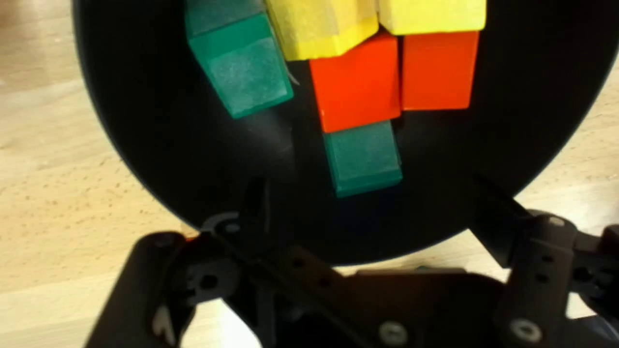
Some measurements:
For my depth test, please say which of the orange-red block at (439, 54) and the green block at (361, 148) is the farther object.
the green block
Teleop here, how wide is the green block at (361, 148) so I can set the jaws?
about 3.2 centimeters
